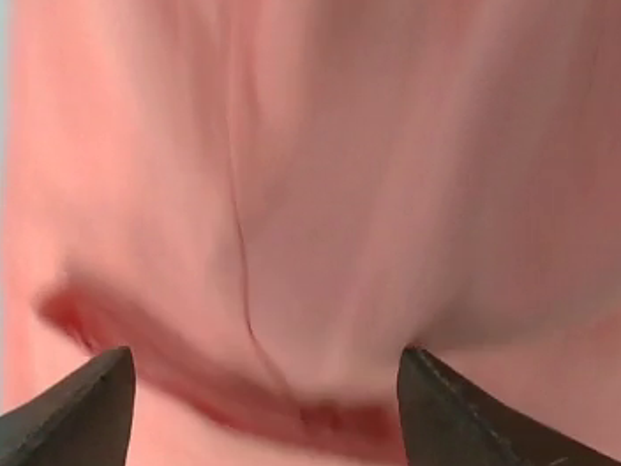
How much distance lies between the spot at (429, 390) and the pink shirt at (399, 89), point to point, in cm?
7.8 cm.

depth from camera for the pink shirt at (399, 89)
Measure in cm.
17.1 cm.

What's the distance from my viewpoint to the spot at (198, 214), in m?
0.195 m.

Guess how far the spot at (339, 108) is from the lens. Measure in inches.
7.0 in.

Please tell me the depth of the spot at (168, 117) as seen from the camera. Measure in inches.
7.6 in.

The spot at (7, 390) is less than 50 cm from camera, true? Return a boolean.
True

